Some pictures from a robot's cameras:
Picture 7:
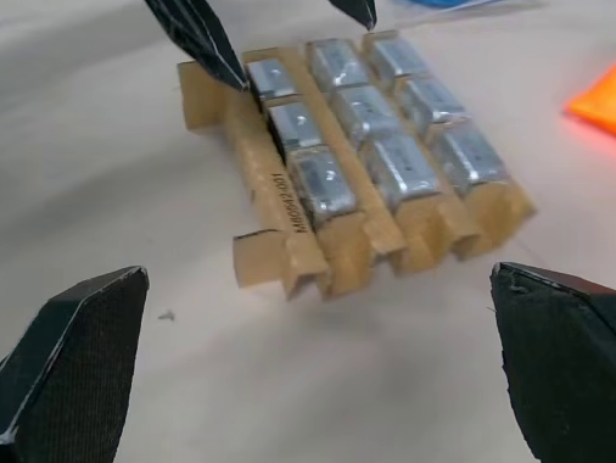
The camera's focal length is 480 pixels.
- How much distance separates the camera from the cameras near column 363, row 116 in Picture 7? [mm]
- 293 mm
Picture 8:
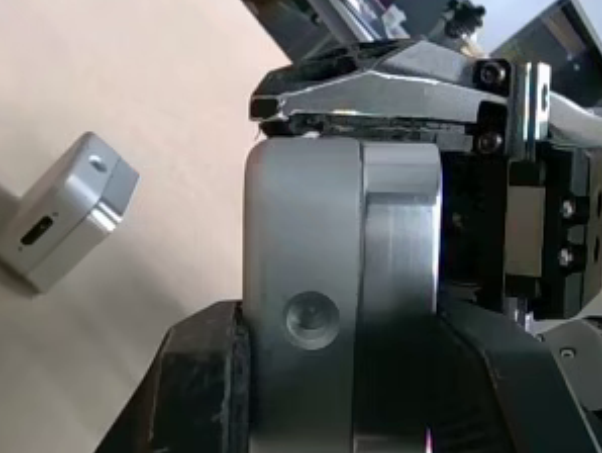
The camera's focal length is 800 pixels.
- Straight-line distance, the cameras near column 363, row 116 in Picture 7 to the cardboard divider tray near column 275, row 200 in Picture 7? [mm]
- 77 mm
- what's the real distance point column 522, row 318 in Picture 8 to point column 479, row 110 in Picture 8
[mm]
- 41 mm
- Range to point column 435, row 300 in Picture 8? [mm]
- 97 mm
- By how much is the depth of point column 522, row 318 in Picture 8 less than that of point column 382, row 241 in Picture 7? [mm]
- 99 mm
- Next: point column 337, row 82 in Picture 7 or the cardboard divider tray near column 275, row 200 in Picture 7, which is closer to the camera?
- the cardboard divider tray near column 275, row 200 in Picture 7
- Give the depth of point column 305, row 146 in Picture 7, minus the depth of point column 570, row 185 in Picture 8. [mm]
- 122 mm
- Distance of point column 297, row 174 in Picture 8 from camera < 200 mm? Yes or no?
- yes
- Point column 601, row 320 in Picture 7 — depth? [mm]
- 71 mm
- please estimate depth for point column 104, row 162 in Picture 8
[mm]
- 245 mm
